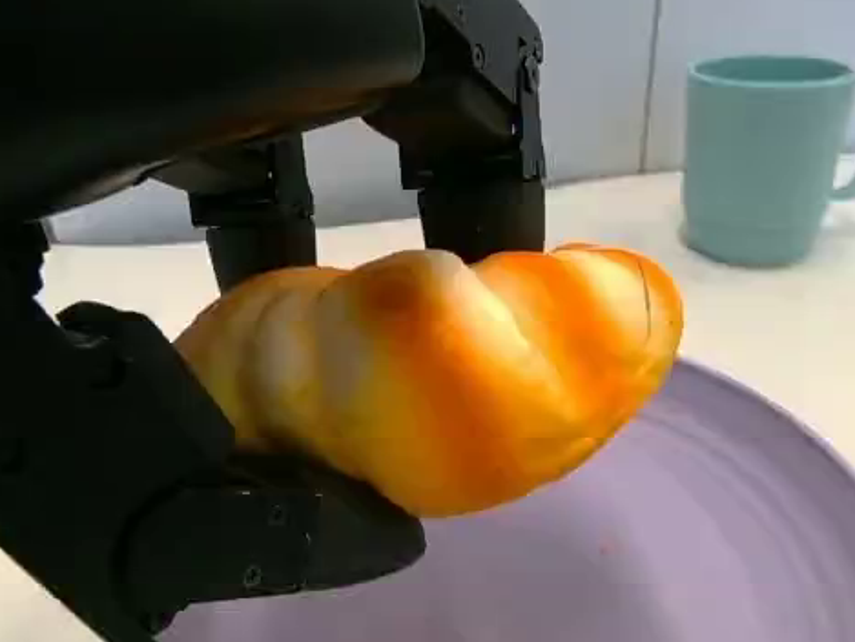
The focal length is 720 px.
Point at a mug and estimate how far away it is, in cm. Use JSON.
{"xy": [772, 154], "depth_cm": 27.9}
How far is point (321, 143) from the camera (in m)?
0.391
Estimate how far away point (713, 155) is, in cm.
29.7
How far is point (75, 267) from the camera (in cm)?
36.8
